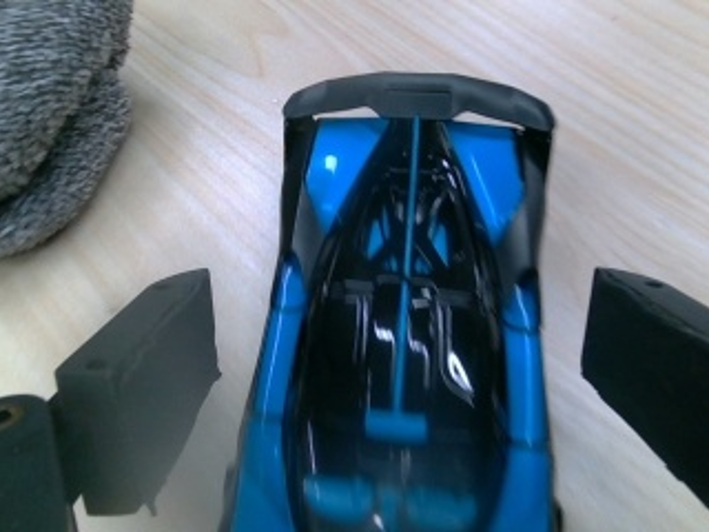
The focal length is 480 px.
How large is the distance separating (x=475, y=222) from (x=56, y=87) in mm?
113

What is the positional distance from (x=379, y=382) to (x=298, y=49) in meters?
0.13

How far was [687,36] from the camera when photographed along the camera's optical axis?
0.560 ft

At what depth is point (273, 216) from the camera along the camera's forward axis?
0.490 ft

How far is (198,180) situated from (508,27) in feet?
0.41

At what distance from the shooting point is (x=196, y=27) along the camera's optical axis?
0.19 meters

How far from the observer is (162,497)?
4.65 inches

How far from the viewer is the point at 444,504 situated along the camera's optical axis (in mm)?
92

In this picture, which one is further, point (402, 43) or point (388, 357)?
point (402, 43)

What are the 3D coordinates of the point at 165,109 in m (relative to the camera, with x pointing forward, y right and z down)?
(0.170, -0.067, -0.055)

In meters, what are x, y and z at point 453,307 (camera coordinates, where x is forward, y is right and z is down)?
(0.100, 0.020, 0.008)

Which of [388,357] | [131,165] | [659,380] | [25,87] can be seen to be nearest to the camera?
[659,380]

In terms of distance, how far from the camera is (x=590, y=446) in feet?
0.39

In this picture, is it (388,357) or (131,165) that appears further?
(131,165)

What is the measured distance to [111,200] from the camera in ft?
0.51

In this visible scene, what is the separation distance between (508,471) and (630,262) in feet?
0.25

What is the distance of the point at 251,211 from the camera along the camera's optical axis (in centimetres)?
15.0

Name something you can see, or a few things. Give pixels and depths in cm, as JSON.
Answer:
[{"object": "blue-and-black toy race car", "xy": [408, 333], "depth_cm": 9.8}]
